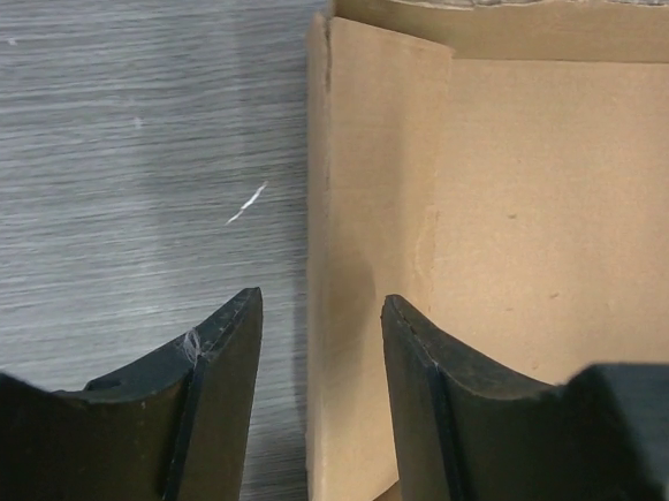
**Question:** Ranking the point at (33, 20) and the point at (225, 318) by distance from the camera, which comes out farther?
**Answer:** the point at (33, 20)

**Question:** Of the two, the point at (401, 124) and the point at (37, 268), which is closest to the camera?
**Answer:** the point at (401, 124)

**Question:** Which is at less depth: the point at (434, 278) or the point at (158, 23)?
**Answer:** the point at (158, 23)

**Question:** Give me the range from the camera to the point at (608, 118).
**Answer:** 204 mm

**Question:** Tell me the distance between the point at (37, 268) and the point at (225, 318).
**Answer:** 131 mm

